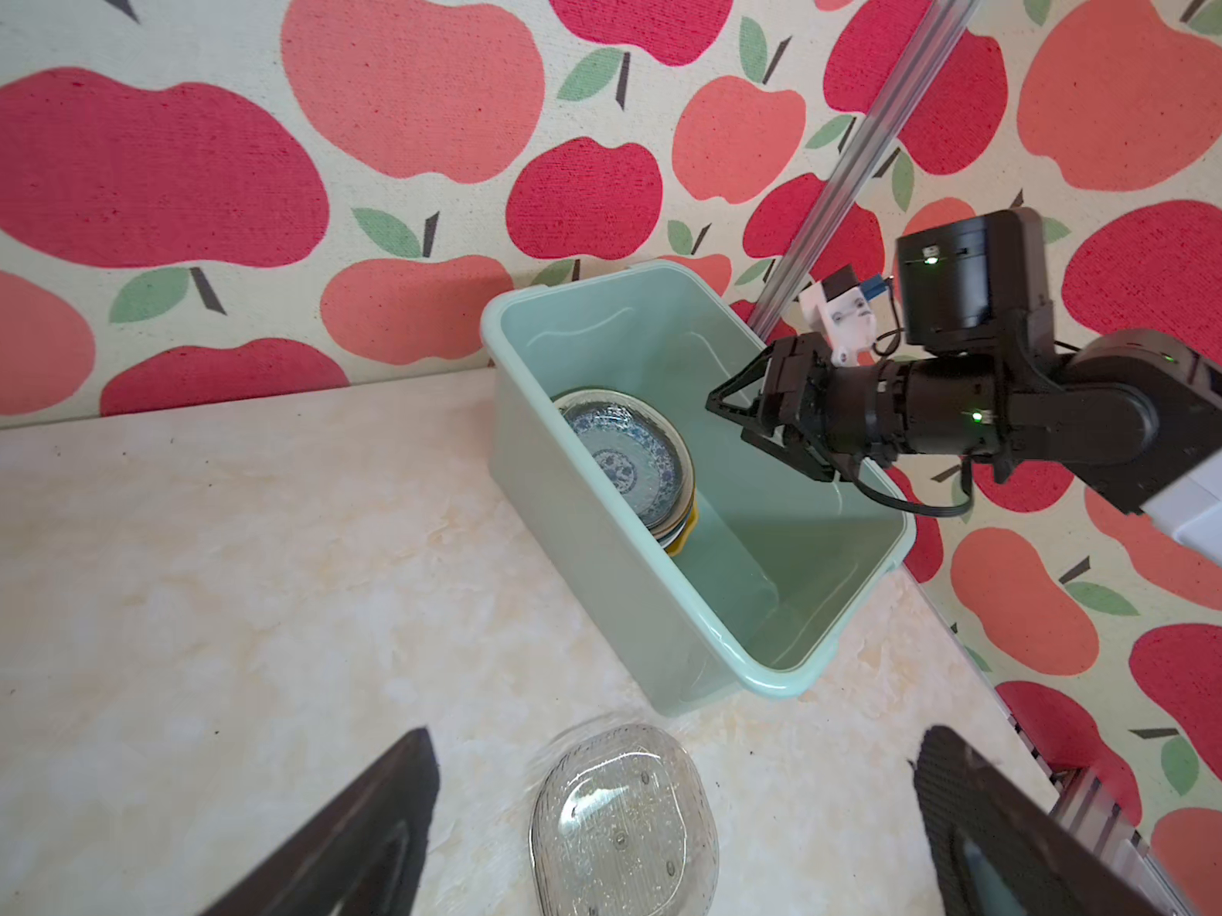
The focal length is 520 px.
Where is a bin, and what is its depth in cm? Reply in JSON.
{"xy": [755, 574], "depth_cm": 60.7}
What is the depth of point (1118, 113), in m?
0.505
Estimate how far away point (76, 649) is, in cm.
35.3
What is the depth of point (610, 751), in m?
0.438
